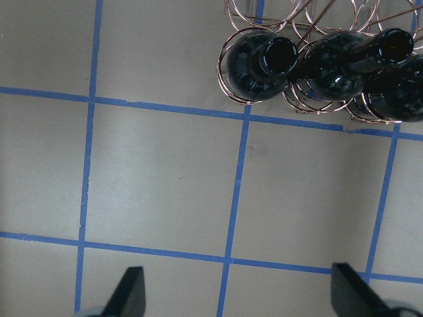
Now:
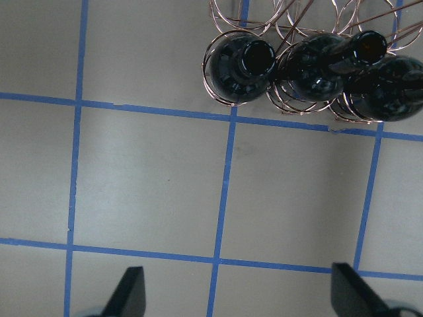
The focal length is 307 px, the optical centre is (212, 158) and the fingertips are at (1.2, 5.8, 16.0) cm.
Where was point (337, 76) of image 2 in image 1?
[357, 75]
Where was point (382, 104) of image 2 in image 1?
[402, 103]
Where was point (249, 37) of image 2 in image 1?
[267, 35]
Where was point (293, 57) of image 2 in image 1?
[312, 55]
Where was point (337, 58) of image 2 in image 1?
[360, 56]
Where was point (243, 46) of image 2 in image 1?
[265, 43]
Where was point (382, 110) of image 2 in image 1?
[402, 110]
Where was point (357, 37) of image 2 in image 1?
[383, 35]
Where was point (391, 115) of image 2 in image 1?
[412, 116]
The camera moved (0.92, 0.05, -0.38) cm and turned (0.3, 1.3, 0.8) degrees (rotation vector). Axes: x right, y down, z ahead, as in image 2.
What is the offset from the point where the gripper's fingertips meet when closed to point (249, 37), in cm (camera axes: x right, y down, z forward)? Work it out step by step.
Same point in image 1: (267, 35)
Lens distortion: small
Without the rotation = (267, 35) rotated by (-0.3, -1.3, -0.8) degrees = (258, 37)
Shift in x = 258 - 249 = 9 px, too small to triangulate
Estimated depth ≈ 31.4 cm
Right of the camera = (x - centre x) · depth / focal length = (249 - 212) · 31.4 / 307 = 3.8 cm
Down from the camera = (y - centre y) · depth / focal length = (37 - 158) · 31.4 / 307 = -12.4 cm
Offset = (right, down, depth) - fingertips = (3.8, -12.4, 31.4) - (1.2, 5.8, 16.0) = (2.6, -18.2, 15.4) cm
Is that point where the fingertips would close? no
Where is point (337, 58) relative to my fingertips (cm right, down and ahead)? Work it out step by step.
Same point in image 1: (360, 56)
Lens distortion: small
Without the rotation = (360, 56) rotated by (-0.3, -1.3, -0.8) degrees = (350, 57)
Shift in x = 350 - 337 = 13 px
Pixels from centre = 350 - 212 = 138 px
Depth = (focal length · move right - pixels from centre · move ahead) / shift = (307 · 0.92 - 138 · (-0.38)) / 13 = (282.44 - (-52.44)) / 13 = 334.88 / 13 = 25.8 cm
Right of the camera = (x - centre x) · depth / focal length = (337 - 212) · 25.8 / 307 = 10.5 cm
Down from the camera = (y - centre y) · depth / focal length = (58 - 158) · 25.8 / 307 = -8.4 cm
Offset = (right, down, depth) - fingertips = (10.5, -8.4, 25.8) - (1.2, 5.8, 16.0) = (9.3, -14.2, 9.8) cm
Is that point where the fingertips would close? no
